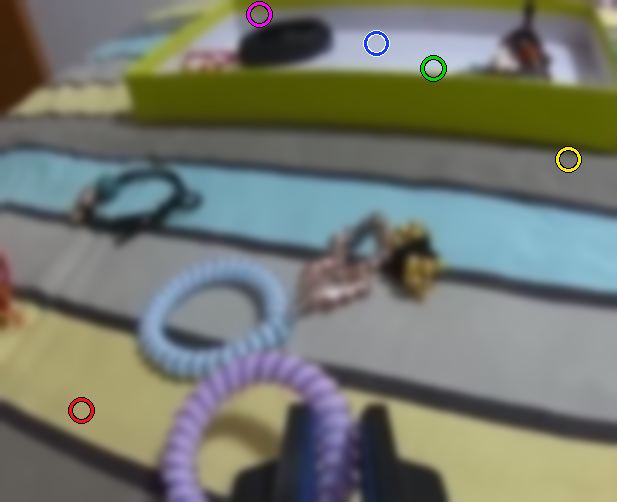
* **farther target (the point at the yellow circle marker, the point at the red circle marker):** the point at the yellow circle marker
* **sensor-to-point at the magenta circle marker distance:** 0.41 m
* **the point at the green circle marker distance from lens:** 0.32 m
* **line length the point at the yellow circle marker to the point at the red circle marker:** 0.23 m
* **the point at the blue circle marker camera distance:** 0.36 m
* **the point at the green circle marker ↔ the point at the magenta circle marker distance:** 0.16 m
